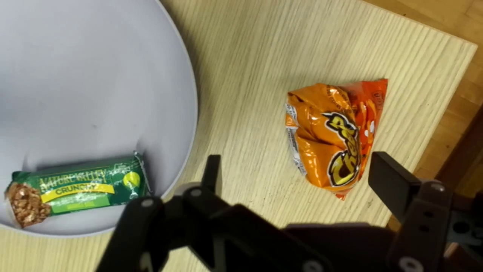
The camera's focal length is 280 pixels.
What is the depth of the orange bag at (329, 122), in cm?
21.3
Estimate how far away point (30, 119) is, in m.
0.250
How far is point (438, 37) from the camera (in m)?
0.243
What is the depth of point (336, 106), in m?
0.201
